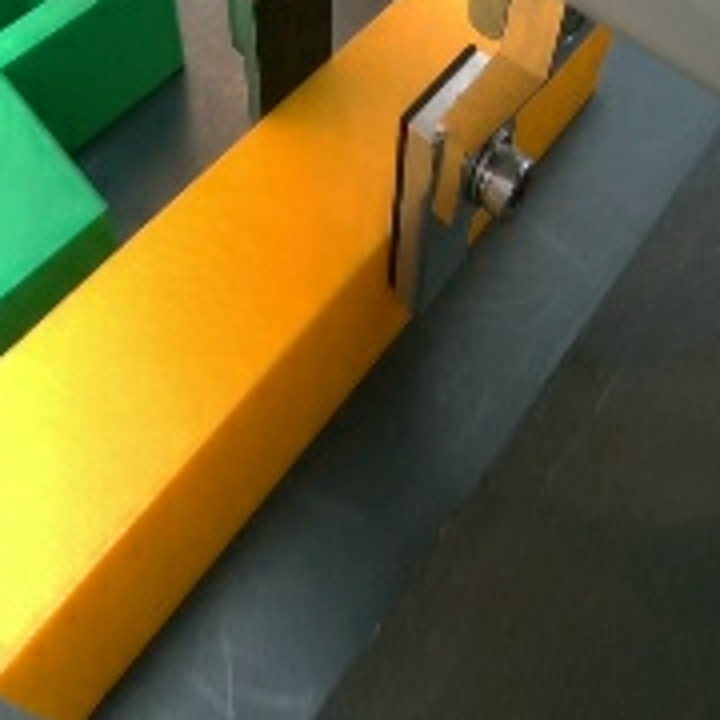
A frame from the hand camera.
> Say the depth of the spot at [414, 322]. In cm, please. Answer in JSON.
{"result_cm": 16.3}
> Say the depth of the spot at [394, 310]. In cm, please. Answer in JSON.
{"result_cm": 14.2}
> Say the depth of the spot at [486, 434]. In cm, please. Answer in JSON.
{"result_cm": 15.2}
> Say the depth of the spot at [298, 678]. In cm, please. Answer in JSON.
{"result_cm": 12.7}
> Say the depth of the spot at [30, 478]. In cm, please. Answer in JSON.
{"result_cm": 9.9}
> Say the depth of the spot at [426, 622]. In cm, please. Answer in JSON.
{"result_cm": 11.7}
